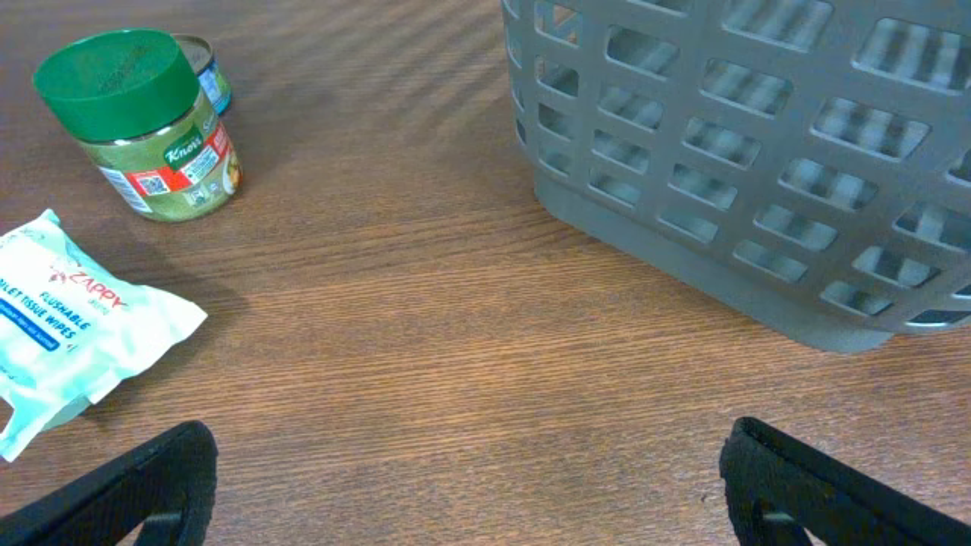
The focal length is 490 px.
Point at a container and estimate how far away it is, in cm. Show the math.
Pixel: (116, 84)
Endpoints: (91, 157), (202, 90)
Apparent size = √((202 - 91)² + (157 - 90)²) = 130 px
True size ≈ 6.3 cm
Depth = focal length × true size / apparent size = 490 × 6.3 / 130 = 23.7 cm
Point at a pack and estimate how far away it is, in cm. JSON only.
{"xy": [88, 325], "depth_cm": 21.1}
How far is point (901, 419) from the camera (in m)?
0.210
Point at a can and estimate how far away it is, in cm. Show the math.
Pixel: (204, 55)
Endpoints: (188, 35), (229, 105)
Apparent size = √((229 - 188)² + (105 - 35)²) = 81 px
True size ≈ 5.7 cm
Depth = focal length × true size / apparent size = 490 × 5.7 / 81 = 34.5 cm
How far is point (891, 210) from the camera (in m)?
0.153
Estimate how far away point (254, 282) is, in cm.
26.1
